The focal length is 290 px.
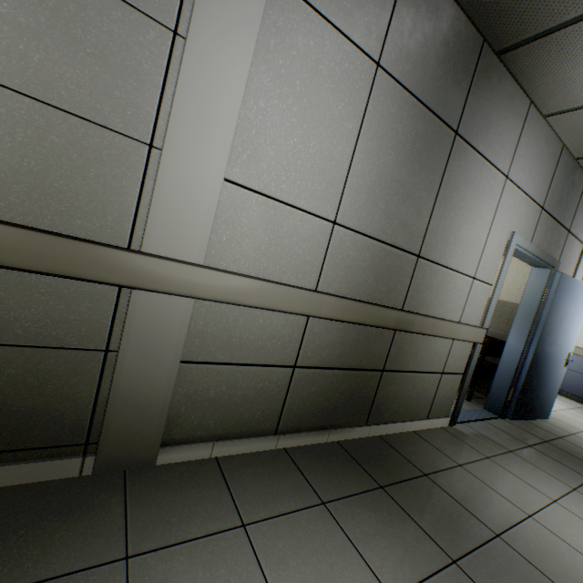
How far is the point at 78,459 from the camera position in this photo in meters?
1.42

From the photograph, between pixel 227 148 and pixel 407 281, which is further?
pixel 407 281

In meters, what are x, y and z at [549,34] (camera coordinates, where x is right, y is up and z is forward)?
(1.82, 1.81, 2.05)

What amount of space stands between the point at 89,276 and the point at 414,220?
2.16 meters

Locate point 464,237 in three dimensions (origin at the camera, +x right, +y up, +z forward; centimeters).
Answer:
(157, 49, 266)

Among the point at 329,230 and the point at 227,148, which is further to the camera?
the point at 329,230

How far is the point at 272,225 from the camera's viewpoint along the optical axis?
1692mm

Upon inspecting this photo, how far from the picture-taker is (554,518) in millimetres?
2096

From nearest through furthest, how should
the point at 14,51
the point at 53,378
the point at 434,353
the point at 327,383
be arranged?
the point at 14,51 < the point at 53,378 < the point at 327,383 < the point at 434,353

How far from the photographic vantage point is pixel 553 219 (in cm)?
348

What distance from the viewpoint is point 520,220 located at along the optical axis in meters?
3.10

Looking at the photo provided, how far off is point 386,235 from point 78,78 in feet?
6.22

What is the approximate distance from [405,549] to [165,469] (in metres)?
1.34

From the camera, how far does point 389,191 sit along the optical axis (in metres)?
2.09

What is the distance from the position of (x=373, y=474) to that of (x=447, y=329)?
1473mm

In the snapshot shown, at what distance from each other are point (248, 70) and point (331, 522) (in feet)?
7.72

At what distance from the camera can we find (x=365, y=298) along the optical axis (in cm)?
220

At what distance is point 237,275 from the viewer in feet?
5.24

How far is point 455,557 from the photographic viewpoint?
5.07 ft

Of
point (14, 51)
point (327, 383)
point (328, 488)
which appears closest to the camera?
point (14, 51)

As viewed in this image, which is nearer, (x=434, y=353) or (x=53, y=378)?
(x=53, y=378)

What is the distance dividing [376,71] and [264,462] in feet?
8.44

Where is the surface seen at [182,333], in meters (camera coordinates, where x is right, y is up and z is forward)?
(-0.57, -0.22, 1.54)
